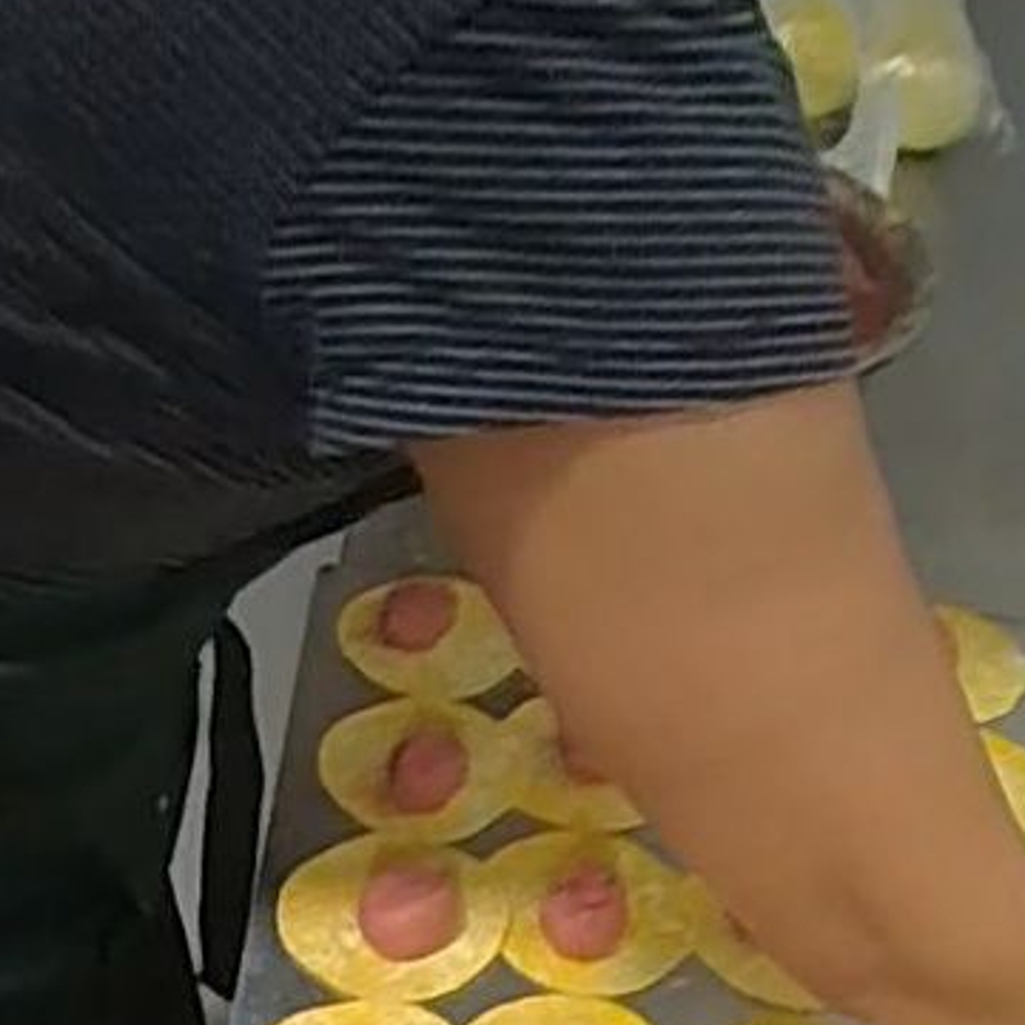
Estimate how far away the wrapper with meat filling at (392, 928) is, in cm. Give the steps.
Edges: (273, 920), (509, 920)
Actual span ≈ 9.2 cm
Span in pixels = 509 − 273 = 236 px
Focal length ≈ 1680 px
Distance from the camera = focal length × actual span / span in pixels = 1680 × 9.2 / 236 = 65.5 cm
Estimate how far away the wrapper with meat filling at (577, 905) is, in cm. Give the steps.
Edges: (504, 936), (690, 935)
Actual span ≈ 7.3 cm
Span in pixels = √((690 − 504)² + (936 − 935)²) = 186 px
Distance from the camera = focal length × actual span / span in pixels = 1680 × 7.3 / 186 = 65.9 cm
